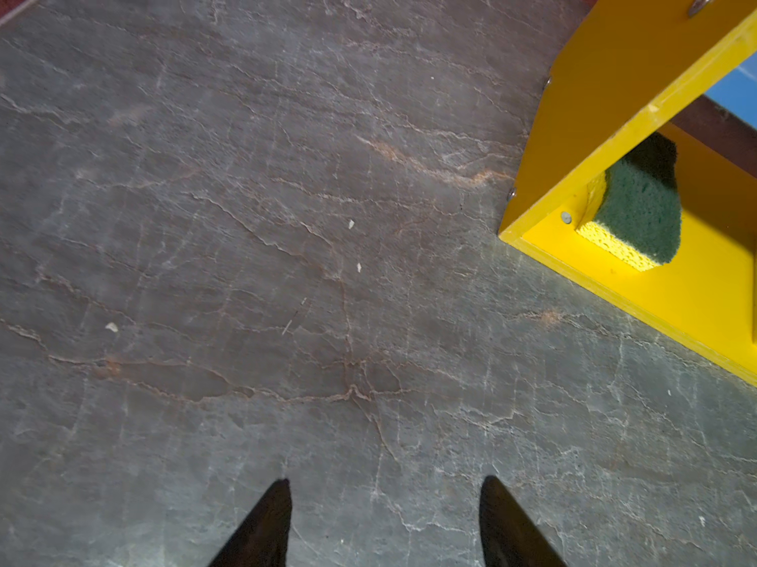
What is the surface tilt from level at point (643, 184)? 2 deg
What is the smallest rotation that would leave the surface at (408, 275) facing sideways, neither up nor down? 90 deg
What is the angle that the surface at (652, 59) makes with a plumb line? 1 deg
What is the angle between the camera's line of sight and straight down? 24 deg
